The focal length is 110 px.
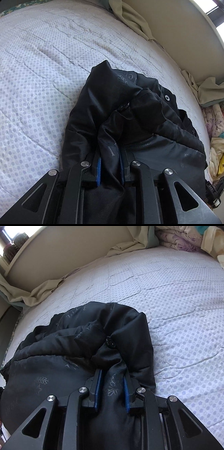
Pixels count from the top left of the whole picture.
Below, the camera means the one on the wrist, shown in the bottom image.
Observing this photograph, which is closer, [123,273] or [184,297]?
[184,297]

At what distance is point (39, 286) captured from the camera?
62.5cm

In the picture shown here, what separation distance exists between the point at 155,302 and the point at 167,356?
9.2cm

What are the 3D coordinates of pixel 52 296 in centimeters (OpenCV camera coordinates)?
(-33.6, -24.0, 50.5)

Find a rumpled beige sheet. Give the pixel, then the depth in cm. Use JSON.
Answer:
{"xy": [36, 293], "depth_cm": 63.8}

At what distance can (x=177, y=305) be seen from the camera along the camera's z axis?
134 millimetres

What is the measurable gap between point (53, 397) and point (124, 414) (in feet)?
0.194

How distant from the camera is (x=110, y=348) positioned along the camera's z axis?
4.32 inches

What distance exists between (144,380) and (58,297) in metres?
0.491

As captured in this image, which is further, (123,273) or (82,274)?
(82,274)

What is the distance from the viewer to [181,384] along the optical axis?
0.275 ft

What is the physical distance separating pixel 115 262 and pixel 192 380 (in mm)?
508

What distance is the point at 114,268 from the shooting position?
330 mm

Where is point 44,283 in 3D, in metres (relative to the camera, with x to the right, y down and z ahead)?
(-0.515, -0.430, 0.618)

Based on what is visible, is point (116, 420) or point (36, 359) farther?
point (36, 359)

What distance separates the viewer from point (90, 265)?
576 millimetres

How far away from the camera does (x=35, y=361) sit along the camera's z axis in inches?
5.79

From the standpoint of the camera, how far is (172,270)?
180 mm
